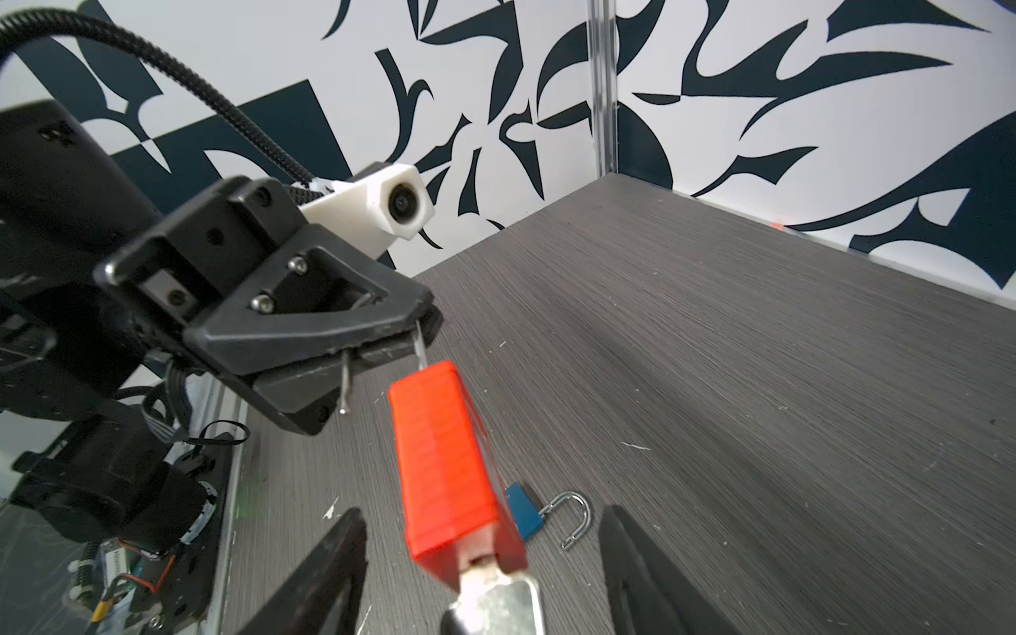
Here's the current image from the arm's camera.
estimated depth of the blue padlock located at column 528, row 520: 0.279m
